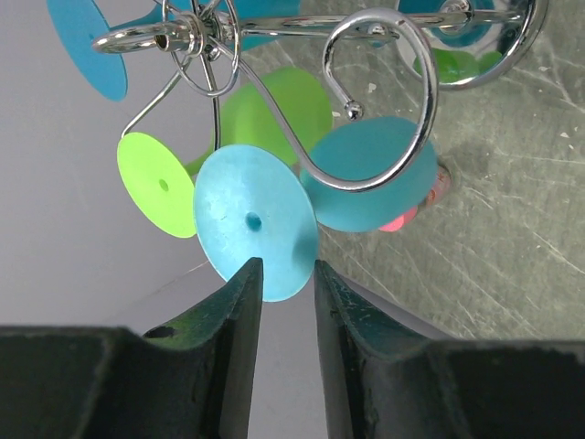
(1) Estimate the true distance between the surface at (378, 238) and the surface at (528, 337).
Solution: That's roughly 23.1 cm.
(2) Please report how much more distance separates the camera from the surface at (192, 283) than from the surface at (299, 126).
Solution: The gap is 38.4 cm.
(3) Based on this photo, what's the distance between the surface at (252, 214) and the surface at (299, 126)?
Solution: Just about 15.6 cm.
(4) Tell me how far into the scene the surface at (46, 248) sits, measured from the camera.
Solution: 49.7 cm or so.
